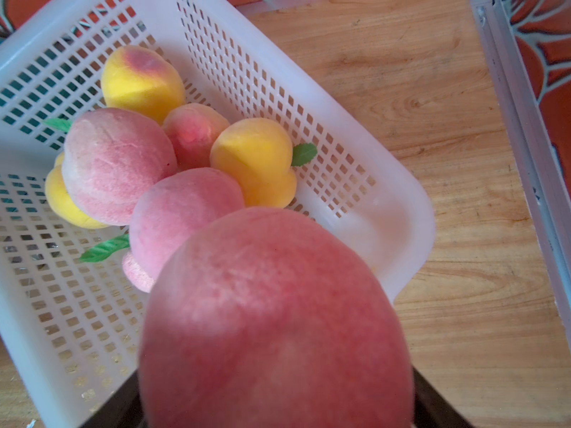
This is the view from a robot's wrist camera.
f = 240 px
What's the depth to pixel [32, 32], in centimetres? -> Roughly 20.5 centimetres.
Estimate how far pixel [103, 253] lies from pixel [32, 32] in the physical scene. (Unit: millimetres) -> Roughly 202 millimetres.
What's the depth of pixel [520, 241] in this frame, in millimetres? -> Roughly 242 millimetres.
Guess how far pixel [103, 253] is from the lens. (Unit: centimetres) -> Roughly 19.1 centimetres.
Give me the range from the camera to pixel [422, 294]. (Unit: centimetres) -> Roughly 24.1 centimetres.
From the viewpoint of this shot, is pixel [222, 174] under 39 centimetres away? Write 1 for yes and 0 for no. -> 1
